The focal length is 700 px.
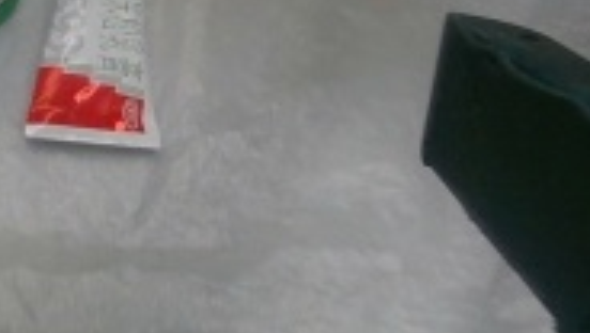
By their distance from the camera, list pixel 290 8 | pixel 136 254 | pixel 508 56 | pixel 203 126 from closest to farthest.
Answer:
pixel 508 56 → pixel 136 254 → pixel 203 126 → pixel 290 8

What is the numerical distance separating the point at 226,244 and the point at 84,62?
0.192 ft

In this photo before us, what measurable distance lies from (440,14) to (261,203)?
10.6cm

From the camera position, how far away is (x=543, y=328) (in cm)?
18.9

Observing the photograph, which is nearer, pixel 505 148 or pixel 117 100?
pixel 505 148

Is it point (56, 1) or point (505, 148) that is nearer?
point (505, 148)

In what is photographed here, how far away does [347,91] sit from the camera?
0.690ft

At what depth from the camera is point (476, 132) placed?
10.4 cm

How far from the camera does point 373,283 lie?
17.8 centimetres

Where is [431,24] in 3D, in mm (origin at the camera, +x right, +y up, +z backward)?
(43, 47, -240)

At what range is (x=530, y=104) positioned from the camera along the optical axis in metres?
0.094

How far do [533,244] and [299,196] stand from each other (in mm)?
92

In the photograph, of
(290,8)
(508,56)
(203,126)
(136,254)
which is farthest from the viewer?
(290,8)

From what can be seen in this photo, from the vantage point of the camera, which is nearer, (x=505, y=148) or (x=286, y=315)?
(x=505, y=148)

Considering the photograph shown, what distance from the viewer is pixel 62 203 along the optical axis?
158mm

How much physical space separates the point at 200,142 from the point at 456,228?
0.231 feet

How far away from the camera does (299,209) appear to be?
182 mm

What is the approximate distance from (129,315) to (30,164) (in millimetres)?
43

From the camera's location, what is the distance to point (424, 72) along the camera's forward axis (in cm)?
22.7

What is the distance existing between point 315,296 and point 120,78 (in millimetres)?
72

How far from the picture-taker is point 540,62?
0.324ft

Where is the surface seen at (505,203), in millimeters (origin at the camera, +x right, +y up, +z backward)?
(27, -5, -100)

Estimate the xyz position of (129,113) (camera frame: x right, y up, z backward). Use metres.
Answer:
(-0.042, 0.013, -0.173)
